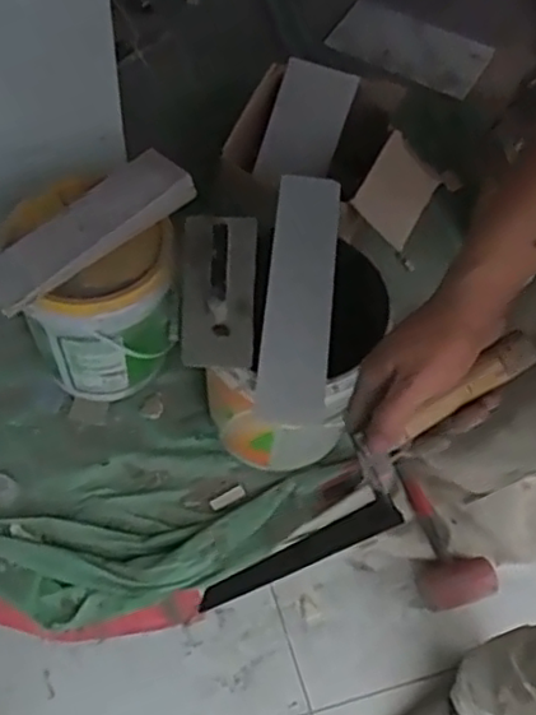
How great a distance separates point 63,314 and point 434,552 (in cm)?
79.1

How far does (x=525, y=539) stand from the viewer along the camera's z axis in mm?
1439

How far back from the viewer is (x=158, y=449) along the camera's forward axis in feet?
4.945

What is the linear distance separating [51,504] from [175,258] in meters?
0.509

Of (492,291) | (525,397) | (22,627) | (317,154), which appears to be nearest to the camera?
(492,291)

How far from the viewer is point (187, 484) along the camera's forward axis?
1.459 metres

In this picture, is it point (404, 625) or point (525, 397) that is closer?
point (525, 397)

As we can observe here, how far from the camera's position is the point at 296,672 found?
51.42 inches

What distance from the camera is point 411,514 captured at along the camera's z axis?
1442 millimetres

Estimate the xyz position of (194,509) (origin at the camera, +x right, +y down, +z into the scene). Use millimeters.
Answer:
(-141, 286, 1429)

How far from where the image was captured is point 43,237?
50.55 inches

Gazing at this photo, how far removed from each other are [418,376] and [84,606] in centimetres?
94.7

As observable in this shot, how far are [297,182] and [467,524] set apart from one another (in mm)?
695

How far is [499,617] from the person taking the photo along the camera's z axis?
1.371 m

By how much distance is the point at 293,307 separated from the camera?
131.9cm

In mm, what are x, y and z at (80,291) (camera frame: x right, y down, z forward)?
(-312, -109, 1263)

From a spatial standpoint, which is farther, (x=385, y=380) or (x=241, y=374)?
(x=241, y=374)

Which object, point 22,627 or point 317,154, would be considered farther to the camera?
point 317,154

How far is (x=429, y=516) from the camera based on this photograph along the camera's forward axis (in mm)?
1447

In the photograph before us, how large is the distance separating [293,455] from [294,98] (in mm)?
857

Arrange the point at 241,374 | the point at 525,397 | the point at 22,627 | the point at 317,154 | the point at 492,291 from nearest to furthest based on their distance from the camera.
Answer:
the point at 492,291
the point at 525,397
the point at 241,374
the point at 22,627
the point at 317,154

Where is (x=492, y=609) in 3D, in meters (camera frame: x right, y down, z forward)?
(0.394, 0.448, 1.374)

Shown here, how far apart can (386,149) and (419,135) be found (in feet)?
0.636
